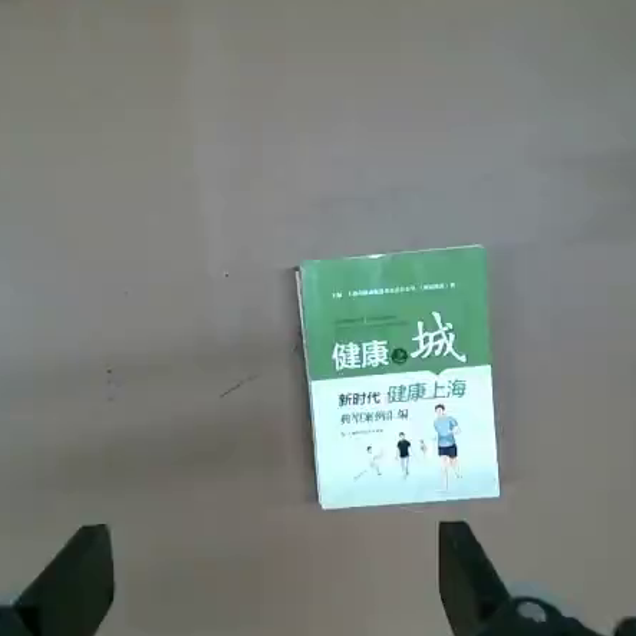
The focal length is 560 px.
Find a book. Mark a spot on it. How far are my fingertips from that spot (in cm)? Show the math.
Where the fingertips would meet: at (280, 526), depth: about 15.6 cm
Book: at (396, 325), depth: about 52.2 cm
Ahead = object depth - fingertip depth = 52.2 - 15.6 = 36.6 cm
Right of the fingertips: about 8.9 cm
Down from the fingertips: about -6.0 cm
Total distance = sqrt(ahead^2 + right^2 + down^2) = sqrt(36.6^2 + 8.9^2 + (-6.0)^2) = 38.1 cm
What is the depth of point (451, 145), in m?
0.55
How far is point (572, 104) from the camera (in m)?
0.55
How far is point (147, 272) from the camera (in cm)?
56.1
